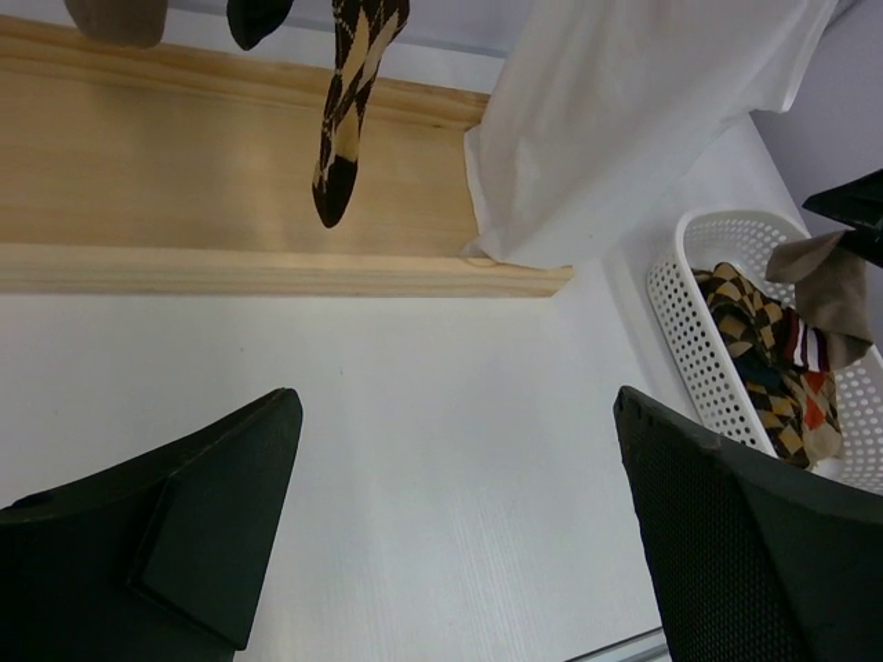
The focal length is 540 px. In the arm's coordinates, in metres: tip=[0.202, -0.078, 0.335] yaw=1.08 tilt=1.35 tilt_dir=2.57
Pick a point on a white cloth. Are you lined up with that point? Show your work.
White cloth: at (621, 126)
Where the gripper would land, going straight down: (315, 529)
Offset right in the picture ≈ 0.178 m
Offset up in the picture ≈ 0.284 m
Picture right, in the arm's axes = (cos(yaw), sin(yaw)) = (cos(1.08), sin(1.08)) = (0.471, 0.882)
Picture up, in the arm's axes = (-sin(yaw), cos(yaw)) = (-0.882, 0.471)
Move = offset right × picture right + offset up × picture up = 0.178 × (0.471, 0.882) + 0.284 × (-0.882, 0.471) = (-0.167, 0.291) m
Goal = tip + move = (0.202, -0.078) + (-0.167, 0.291) = (0.035, 0.213) m
Length of the move = √((-0.167)² + 0.291²) = 0.336 m
Lined up (within 0.02 m)? 0.336 ≥ 0.02, so no
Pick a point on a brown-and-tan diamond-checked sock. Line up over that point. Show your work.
Brown-and-tan diamond-checked sock: at (345, 126)
Where the gripper would land, going straight down: (315, 529)
Offset right in the picture ≈ -0.031 m (measured in the arm's xy plane; from this camera angle, the point appears right of the landing spot)
Offset up in the picture ≈ 0.203 m
Picture right, in the arm's axes = (cos(yaw), sin(yaw)) = (cos(1.08), sin(1.08)) = (0.471, 0.882)
Picture up, in the arm's axes = (-sin(yaw), cos(yaw)) = (-0.882, 0.471)
Move = offset right × picture right + offset up × picture up = -0.031 × (0.471, 0.882) + 0.203 × (-0.882, 0.471) = (-0.194, 0.068) m
Goal = tip + move = (0.202, -0.078) + (-0.194, 0.068) = (0.008, -0.010) m
Length of the move = √((-0.194)² + 0.068²) = 0.206 m
Lined up before the move (within 0.02 m)? 0.206 ≥ 0.02, so no
